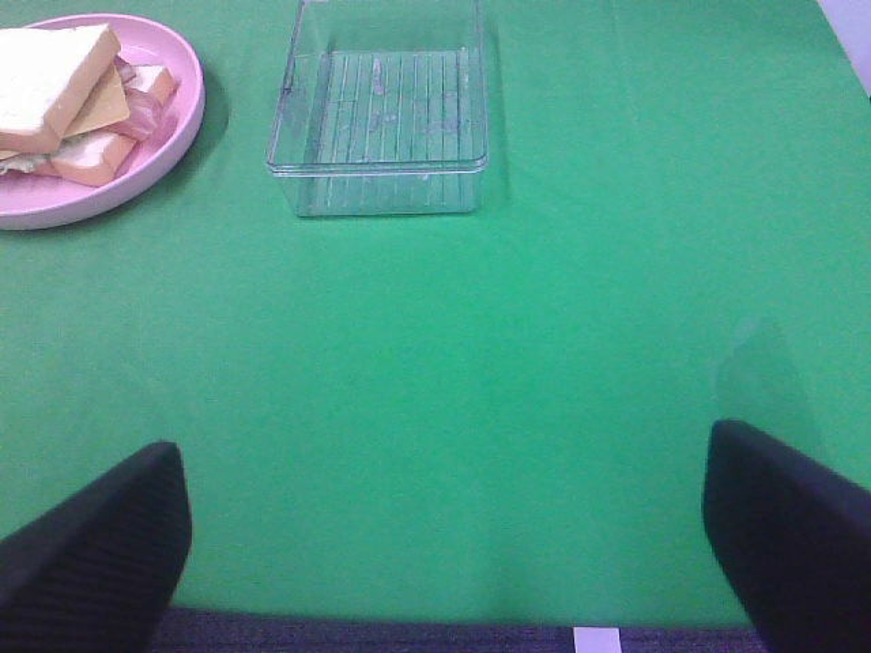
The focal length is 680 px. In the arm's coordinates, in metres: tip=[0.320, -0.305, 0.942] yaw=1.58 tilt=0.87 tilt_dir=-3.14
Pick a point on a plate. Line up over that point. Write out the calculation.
Plate: at (34, 203)
Where the gripper would land: (419, 600)
Gap right in the image ≈ -0.252 m
Gap up in the image ≈ 0.241 m
Image right, in the arm's axes = (cos(yaw), sin(yaw)) = (cos(1.58), sin(1.58)) = (-0.009, 1.000)
Image up, in the arm's axes = (-sin(yaw), cos(yaw)) = (-1.000, -0.009)
Move = gap right * image right + gap up * image up = -0.252 * (-0.009, 1.000) + 0.241 * (-1.000, -0.009) = (-0.239, -0.254) m
Goal = tip + move = (0.320, -0.305) + (-0.239, -0.254) = (0.081, -0.559) m
Distance to move = sqrt((-0.239)^2 + (-0.254)^2) = 0.349 m
Lined up before moving (within 0.02 m)? 0.349 >= 0.02, so no
